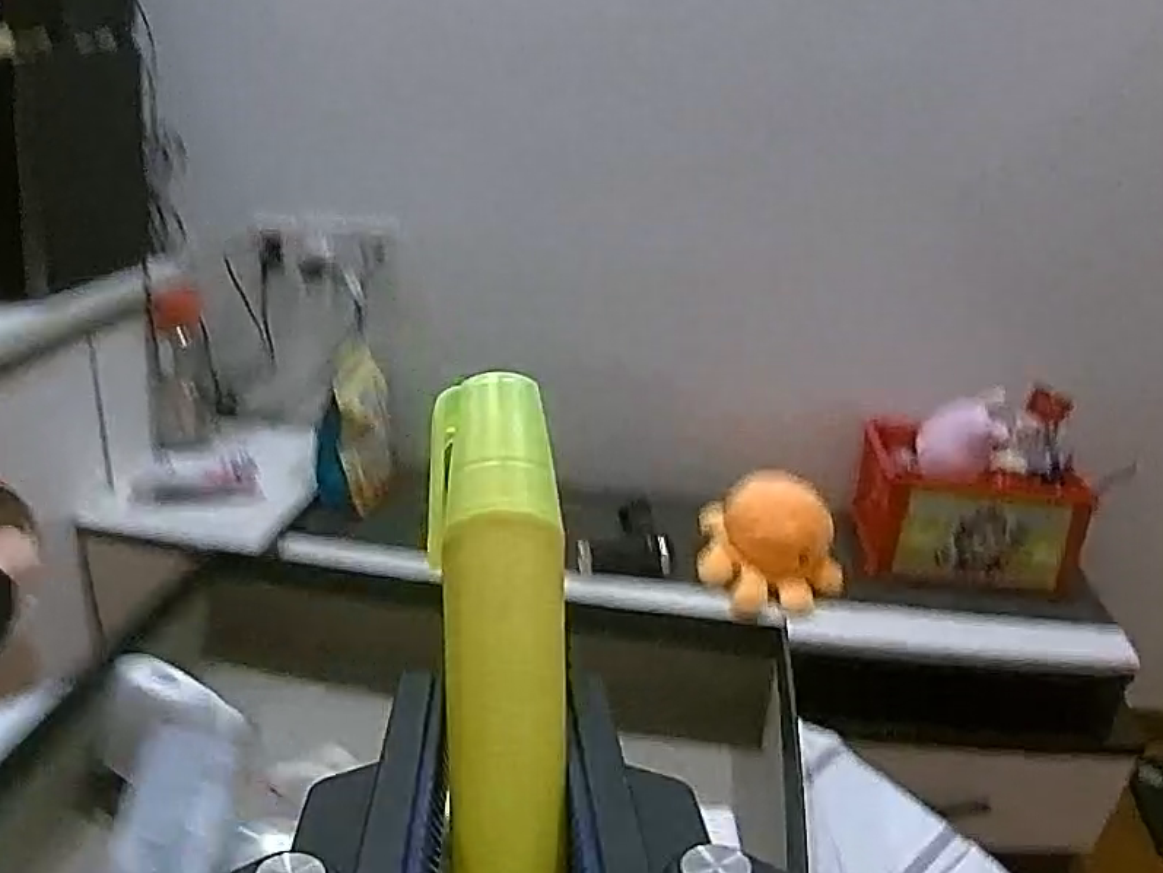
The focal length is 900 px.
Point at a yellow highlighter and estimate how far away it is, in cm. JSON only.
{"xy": [491, 482], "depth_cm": 11.7}
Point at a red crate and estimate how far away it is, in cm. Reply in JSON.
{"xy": [1009, 535], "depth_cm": 106.3}
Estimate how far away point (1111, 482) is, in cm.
119.7
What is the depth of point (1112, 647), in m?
0.954
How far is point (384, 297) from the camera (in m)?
1.352
